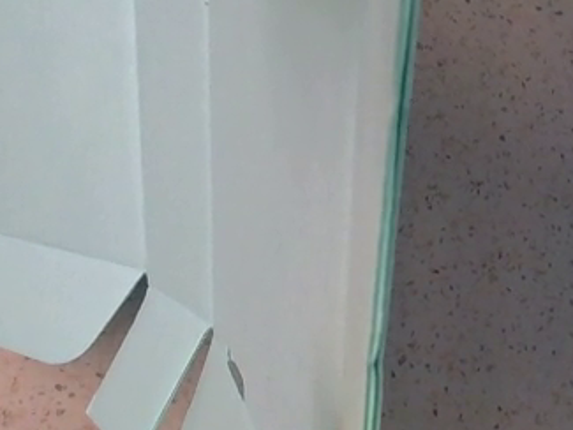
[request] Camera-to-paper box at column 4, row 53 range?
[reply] 22 centimeters
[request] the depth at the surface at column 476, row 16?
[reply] 35 centimeters
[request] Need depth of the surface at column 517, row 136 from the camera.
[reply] 34 centimeters
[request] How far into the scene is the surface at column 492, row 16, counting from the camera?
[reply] 35 centimeters
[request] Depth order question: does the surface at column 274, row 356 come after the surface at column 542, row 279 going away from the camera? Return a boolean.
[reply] false
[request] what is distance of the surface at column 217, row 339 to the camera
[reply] 20 centimeters
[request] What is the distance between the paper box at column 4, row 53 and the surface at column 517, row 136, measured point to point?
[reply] 24 centimeters
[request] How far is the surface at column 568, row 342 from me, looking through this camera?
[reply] 33 centimeters
